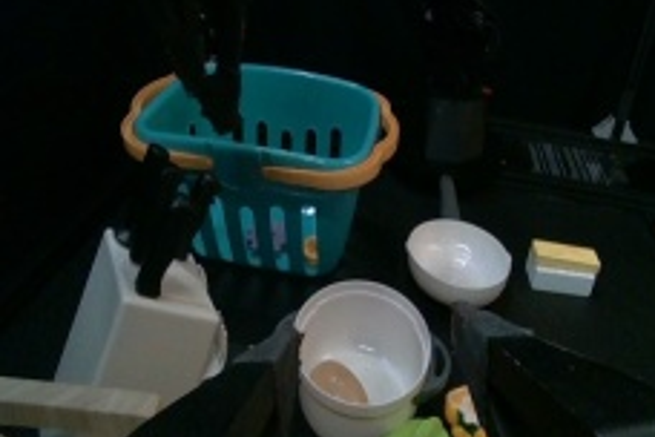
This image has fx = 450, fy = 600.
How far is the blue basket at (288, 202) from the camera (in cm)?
45.0
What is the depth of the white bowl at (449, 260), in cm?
51.8
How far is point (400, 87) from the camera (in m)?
0.955
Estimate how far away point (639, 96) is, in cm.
92.5
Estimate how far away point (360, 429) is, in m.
0.357
